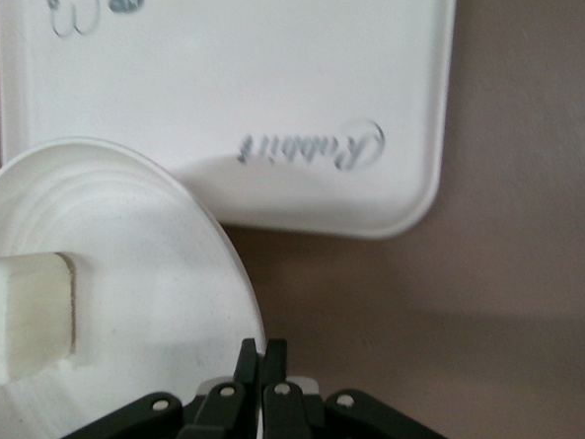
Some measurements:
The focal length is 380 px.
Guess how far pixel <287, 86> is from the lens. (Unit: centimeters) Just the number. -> 21.7
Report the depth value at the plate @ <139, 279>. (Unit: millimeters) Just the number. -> 184
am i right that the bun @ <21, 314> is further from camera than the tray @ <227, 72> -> No
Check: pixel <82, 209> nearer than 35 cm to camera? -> Yes
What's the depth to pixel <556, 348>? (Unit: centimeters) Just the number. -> 19.3
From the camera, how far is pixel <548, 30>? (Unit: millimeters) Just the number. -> 183
